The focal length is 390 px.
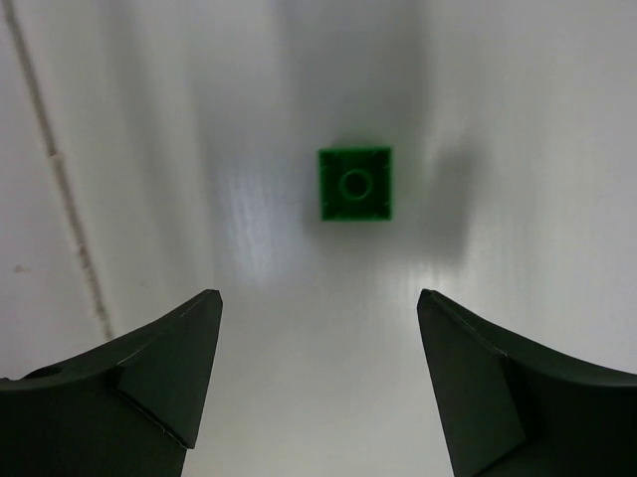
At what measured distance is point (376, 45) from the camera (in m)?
0.169

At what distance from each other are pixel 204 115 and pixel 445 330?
14.8 cm

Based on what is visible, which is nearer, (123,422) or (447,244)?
(123,422)

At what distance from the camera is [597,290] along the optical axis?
0.607ft

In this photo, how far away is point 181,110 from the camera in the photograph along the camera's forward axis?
191 millimetres

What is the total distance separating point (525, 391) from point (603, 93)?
0.489 ft

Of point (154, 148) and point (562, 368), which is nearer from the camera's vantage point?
point (562, 368)

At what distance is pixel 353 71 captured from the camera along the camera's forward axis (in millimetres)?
173

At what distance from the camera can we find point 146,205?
209 millimetres

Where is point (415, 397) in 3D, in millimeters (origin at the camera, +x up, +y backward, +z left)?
(-86, -218, -50)

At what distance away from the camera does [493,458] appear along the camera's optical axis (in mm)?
86

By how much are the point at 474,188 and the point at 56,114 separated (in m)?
0.213

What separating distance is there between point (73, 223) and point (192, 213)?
0.073m

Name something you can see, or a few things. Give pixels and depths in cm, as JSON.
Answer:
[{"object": "small dark green brick", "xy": [354, 183], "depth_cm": 17.2}]

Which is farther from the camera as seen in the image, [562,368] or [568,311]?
[568,311]

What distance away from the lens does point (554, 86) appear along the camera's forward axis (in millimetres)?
163

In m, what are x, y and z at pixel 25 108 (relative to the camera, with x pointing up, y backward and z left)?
(0.070, -0.200, 0.155)

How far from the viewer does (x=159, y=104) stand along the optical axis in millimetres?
191
